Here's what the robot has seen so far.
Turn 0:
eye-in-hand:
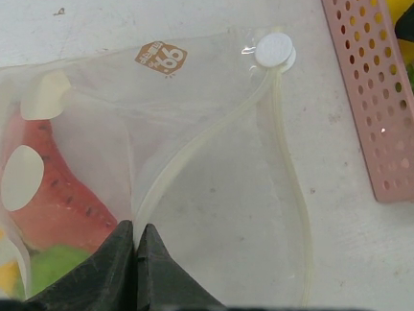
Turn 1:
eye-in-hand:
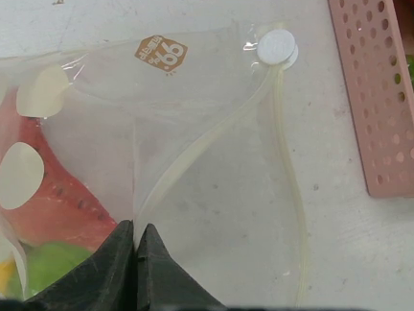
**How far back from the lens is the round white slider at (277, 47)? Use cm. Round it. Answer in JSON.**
{"result_cm": 13}

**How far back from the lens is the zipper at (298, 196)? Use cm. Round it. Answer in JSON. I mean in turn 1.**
{"result_cm": 38}

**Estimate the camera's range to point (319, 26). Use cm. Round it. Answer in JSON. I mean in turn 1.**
{"result_cm": 42}

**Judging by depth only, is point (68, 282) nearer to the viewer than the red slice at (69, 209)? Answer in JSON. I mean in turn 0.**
{"result": true}

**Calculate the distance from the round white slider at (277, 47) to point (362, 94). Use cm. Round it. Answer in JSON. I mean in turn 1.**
{"result_cm": 29}

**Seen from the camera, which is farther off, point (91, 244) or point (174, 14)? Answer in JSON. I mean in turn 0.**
{"result": "point (174, 14)"}

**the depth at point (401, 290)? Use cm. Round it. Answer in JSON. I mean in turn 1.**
{"result_cm": 40}

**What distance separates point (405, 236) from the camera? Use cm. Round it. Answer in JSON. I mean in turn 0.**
{"result_cm": 41}

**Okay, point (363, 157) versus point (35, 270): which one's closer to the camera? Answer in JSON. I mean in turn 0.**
{"result": "point (35, 270)"}

